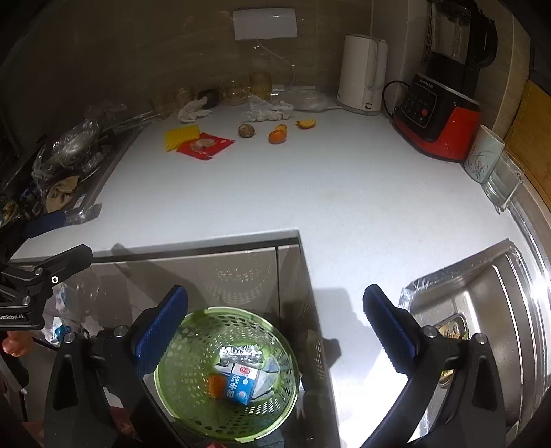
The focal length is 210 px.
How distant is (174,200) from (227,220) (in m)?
0.111

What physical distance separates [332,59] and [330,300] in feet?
2.455

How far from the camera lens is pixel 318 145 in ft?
1.351

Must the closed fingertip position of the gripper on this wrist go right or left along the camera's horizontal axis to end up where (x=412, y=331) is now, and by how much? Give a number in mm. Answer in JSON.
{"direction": "right", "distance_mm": 54}

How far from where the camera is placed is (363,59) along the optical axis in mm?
406

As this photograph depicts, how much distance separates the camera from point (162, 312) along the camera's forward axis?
0.261 feet

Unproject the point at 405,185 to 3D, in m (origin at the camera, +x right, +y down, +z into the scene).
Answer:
(0.242, -0.077, 0.333)

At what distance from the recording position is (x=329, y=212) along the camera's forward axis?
297 mm

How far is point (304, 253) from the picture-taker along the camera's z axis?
0.843 feet

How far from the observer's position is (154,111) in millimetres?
559

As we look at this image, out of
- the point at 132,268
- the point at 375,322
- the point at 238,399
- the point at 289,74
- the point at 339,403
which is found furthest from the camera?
the point at 289,74

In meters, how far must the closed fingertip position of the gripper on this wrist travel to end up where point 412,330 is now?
0.084

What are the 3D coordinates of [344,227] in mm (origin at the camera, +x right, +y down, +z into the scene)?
(95, 1, 279)

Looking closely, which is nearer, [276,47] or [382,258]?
[382,258]

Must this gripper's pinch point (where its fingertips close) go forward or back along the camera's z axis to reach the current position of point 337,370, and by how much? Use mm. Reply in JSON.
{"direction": "forward", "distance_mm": 41}

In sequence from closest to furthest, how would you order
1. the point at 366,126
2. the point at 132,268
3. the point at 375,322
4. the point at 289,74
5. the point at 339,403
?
the point at 375,322, the point at 339,403, the point at 132,268, the point at 366,126, the point at 289,74

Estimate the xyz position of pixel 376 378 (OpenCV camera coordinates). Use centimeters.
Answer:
(10.5, 15.5, 15.8)

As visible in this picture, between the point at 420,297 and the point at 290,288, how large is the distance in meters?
0.299

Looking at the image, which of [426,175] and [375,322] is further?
[426,175]

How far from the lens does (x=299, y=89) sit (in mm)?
632

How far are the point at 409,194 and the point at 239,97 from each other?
0.562 metres

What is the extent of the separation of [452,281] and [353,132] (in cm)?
39.4

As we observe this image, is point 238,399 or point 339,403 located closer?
point 339,403

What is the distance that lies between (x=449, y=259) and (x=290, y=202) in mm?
263

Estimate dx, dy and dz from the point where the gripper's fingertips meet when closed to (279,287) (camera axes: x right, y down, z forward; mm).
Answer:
(10, 95, 324)

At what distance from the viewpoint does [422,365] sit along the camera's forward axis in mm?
49

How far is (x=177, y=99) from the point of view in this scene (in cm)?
53.1
